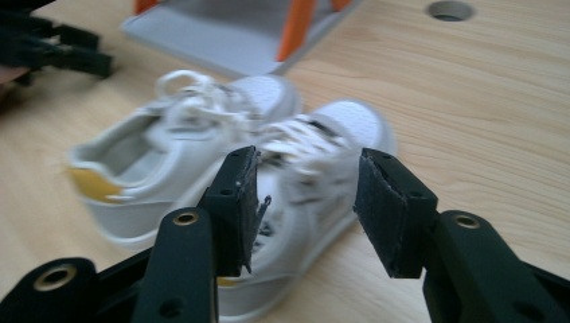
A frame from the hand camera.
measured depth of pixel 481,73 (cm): 25.3
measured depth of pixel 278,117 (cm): 19.9
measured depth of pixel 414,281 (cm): 15.8
